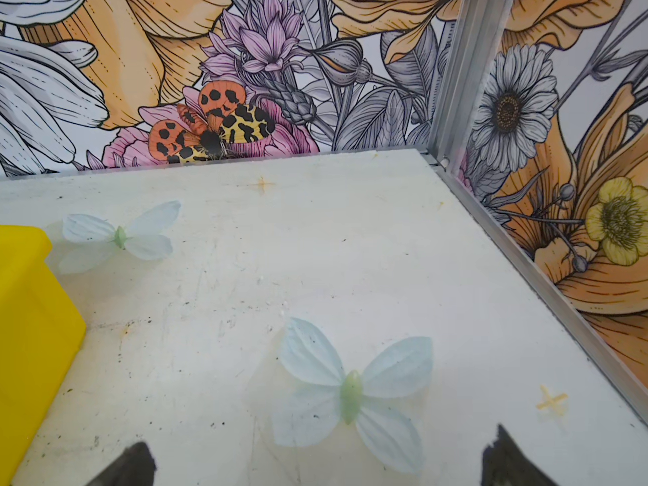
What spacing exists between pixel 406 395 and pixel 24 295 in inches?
8.42

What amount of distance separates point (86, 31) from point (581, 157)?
1.535 ft

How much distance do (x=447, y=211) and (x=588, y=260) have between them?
0.126 meters

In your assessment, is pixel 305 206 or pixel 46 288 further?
pixel 305 206

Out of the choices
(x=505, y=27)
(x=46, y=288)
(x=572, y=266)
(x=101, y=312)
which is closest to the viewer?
(x=46, y=288)

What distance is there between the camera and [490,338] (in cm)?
23.3

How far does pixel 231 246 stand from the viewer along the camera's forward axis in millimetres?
293

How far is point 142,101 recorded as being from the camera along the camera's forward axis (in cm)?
37.6

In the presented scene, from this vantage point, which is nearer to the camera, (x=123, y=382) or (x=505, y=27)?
(x=123, y=382)

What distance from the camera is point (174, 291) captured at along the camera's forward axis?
0.253 metres

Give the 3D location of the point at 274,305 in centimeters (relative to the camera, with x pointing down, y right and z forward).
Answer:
(4.5, -3.7, 24.7)

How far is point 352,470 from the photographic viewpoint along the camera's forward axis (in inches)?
6.70

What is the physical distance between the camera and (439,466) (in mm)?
173

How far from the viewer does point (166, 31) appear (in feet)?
1.132

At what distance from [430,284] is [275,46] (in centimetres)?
28.7

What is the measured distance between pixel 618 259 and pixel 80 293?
1.396 ft

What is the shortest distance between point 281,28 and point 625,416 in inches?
16.40

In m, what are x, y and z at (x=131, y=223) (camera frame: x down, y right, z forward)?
(-0.016, -0.179, 0.310)

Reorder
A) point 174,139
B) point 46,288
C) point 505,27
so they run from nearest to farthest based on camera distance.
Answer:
point 46,288 → point 505,27 → point 174,139

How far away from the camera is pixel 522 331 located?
23.8 centimetres

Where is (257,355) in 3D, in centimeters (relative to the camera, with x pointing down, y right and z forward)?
(7.0, -4.4, 21.7)

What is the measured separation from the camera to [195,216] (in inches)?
12.49

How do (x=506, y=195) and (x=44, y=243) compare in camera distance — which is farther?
(x=506, y=195)
